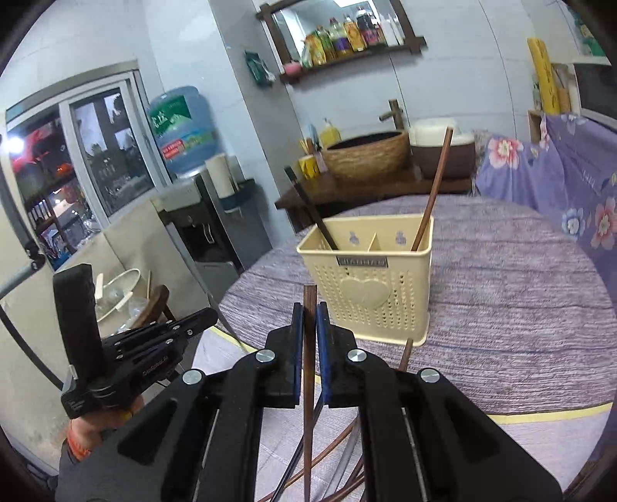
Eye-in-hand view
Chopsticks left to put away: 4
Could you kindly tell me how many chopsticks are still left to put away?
4 chopsticks
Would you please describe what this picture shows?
A black gripper reaches over a table with a wood-grain-patterned surface, where long thin sticks lie near a plastic basket, with a basin, a large water bottle and a window in the background.
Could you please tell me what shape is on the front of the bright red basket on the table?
The basket is cream; it has a heart.
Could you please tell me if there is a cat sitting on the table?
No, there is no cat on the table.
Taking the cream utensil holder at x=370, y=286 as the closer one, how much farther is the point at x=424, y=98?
63.5 centimetres
